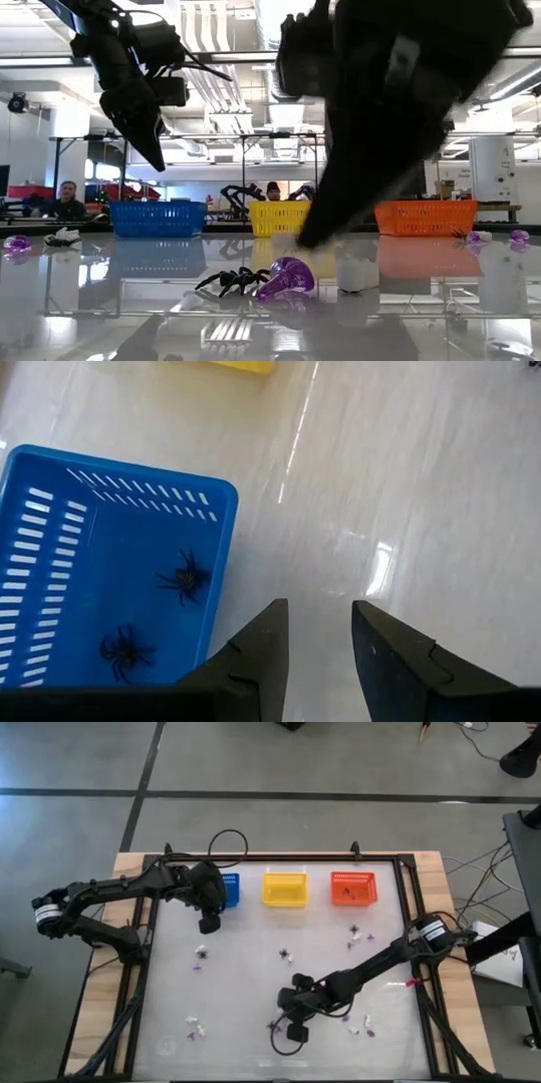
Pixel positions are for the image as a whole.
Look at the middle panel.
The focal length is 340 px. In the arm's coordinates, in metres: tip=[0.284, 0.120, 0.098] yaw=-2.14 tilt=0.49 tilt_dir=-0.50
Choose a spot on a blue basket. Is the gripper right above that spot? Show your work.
Blue basket: pixel (12, 573)
Going straight down, the gripper lands at: (313, 608)
Offset right in the image ≈ -0.154 m
Offset up in the image ≈ 0.019 m
Image right, in the arm's axes = (cos(yaw), sin(yaw)) = (cos(-2.14), sin(-2.14)) = (-0.539, -0.842)
Image up, in the arm's axes = (-sin(yaw), cos(yaw)) = (0.842, -0.539)
Move = offset right * image right + offset up * image up = -0.154 * (-0.539, -0.842) + 0.019 * (0.842, -0.539) = (0.099, 0.119) m
Target = tip + move = (0.284, 0.120) + (0.099, 0.119) = (0.383, 0.239) m
Length of the move = sqrt(0.099^2 + 0.119^2) = 0.155 m
Lined up (within 0.02 m)? 0.155 >= 0.02, so no
